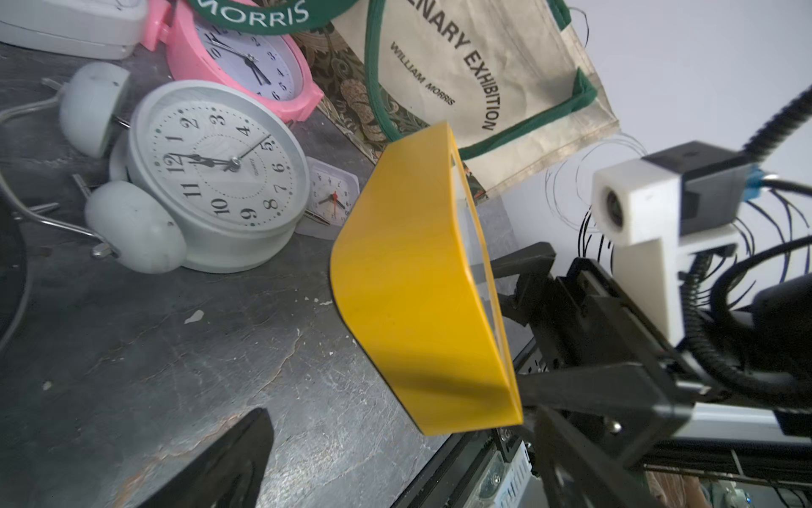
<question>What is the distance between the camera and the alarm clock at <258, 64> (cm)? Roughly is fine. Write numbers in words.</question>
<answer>twenty-five centimetres</answer>
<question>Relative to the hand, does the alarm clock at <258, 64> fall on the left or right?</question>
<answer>left</answer>
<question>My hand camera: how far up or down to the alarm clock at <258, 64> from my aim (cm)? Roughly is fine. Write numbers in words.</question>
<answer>up by twelve centimetres</answer>
